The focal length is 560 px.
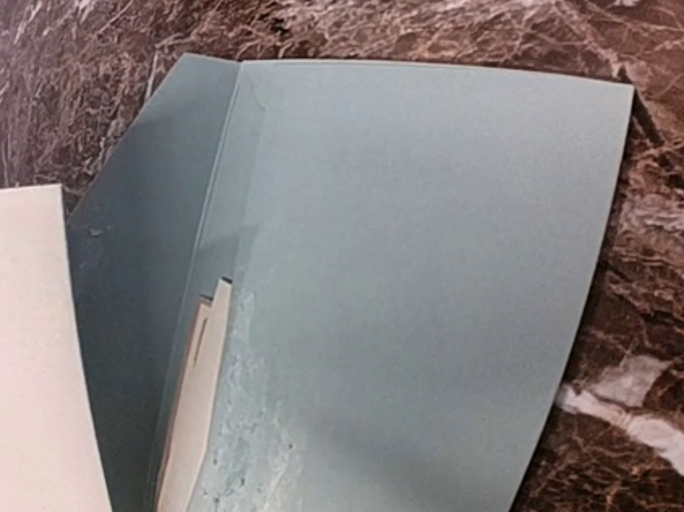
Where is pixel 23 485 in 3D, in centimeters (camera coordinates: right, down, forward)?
(-9.4, 6.8, 13.6)

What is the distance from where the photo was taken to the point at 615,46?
0.306 ft

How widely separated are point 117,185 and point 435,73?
0.094m

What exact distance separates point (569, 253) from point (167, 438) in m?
0.124

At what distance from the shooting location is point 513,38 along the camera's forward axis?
10.7 centimetres

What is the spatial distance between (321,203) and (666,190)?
2.99 inches

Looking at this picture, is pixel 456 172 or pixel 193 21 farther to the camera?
pixel 193 21

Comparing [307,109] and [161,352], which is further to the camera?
[161,352]

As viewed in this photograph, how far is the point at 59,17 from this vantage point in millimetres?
262

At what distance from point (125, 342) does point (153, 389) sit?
1.7cm

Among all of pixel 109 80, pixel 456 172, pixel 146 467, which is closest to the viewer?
pixel 456 172

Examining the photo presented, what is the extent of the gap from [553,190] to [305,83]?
71mm

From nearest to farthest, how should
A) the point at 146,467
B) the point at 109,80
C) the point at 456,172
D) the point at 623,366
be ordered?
the point at 623,366, the point at 456,172, the point at 146,467, the point at 109,80

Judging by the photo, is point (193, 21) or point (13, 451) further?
point (193, 21)

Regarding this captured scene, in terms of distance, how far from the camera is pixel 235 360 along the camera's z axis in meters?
0.141

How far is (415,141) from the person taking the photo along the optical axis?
0.117 meters

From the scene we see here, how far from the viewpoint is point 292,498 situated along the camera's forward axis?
12.4cm

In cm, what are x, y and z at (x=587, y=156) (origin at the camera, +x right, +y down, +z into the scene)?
(4.5, -1.8, 9.5)

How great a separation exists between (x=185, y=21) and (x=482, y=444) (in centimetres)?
16.5

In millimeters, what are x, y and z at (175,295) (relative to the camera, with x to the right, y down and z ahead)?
(-48, 11, 157)

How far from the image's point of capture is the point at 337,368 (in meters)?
0.122

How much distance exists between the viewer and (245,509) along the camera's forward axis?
133 millimetres

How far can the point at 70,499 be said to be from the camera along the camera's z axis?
13.5cm
